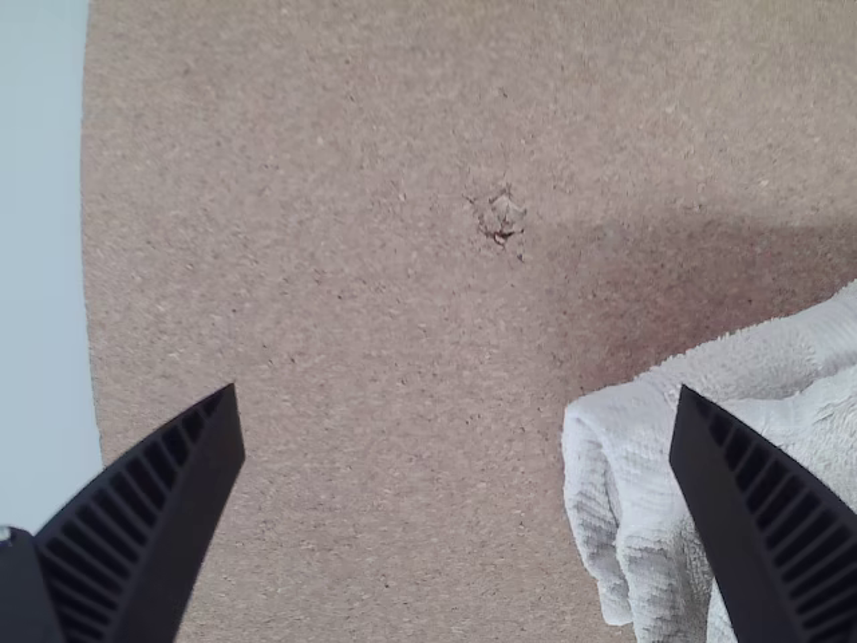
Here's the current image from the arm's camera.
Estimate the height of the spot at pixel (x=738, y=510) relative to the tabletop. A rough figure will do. Its height is 9 centimetres.
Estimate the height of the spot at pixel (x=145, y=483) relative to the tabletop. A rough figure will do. It's 9 centimetres up.
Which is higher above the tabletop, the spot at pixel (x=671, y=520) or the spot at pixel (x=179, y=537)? The spot at pixel (x=179, y=537) is higher.
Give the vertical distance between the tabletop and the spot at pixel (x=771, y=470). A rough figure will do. It's 9 centimetres up.
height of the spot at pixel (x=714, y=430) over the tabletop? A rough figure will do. It's 8 centimetres up.
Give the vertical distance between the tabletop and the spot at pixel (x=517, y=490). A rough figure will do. It's 0 centimetres up.
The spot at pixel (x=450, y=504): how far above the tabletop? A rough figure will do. It's 0 centimetres up.
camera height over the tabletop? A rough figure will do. The camera is at 19 centimetres.
